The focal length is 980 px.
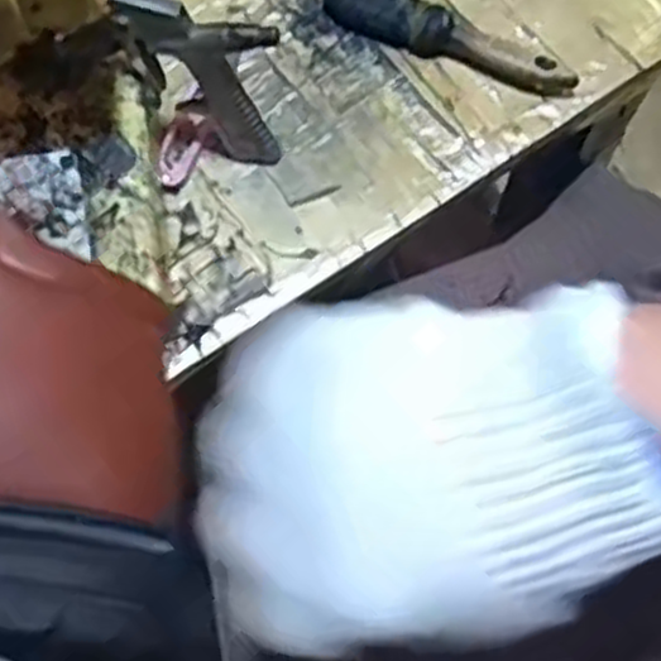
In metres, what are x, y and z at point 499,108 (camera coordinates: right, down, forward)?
(0.094, -0.124, 0.541)

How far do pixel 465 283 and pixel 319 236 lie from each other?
85mm

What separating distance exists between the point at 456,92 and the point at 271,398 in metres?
0.33

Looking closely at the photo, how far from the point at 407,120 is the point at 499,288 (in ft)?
0.35

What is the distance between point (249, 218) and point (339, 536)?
292 mm

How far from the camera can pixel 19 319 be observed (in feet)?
1.02

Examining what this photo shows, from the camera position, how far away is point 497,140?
533mm

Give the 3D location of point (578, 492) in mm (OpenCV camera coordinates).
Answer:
(58, 38, 238)

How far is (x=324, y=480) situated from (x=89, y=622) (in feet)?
0.29

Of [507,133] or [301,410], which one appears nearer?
[301,410]

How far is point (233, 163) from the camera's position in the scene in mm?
528

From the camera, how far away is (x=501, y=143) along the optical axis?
0.53m

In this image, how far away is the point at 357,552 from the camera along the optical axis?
253 mm

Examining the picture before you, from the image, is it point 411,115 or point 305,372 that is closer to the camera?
point 305,372

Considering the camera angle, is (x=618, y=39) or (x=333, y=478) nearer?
(x=333, y=478)

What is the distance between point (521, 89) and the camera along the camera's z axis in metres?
0.54

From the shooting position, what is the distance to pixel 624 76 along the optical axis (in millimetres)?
543

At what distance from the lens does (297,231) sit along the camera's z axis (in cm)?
51.5

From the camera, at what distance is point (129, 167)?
1.525 feet

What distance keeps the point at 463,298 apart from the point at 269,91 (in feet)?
0.52

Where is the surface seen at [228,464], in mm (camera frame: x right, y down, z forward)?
(-28, 36, 270)
